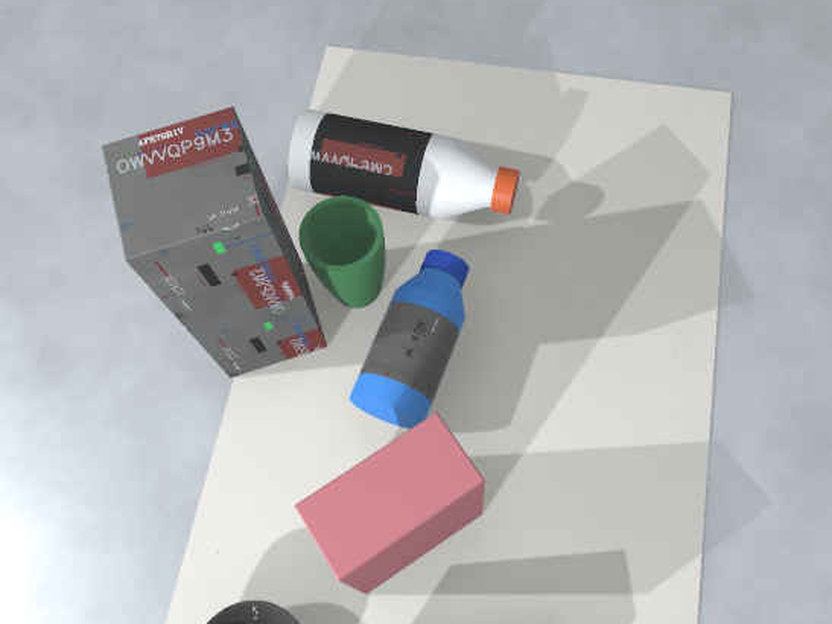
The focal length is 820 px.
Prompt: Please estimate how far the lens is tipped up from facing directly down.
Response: approx. 23°

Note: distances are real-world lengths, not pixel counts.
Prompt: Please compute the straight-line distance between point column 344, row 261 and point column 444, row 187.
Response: approx. 8.4 centimetres

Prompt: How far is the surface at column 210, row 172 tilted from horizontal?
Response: approx. 0°

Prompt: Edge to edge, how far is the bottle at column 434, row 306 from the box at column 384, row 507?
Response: approx. 1.8 centimetres

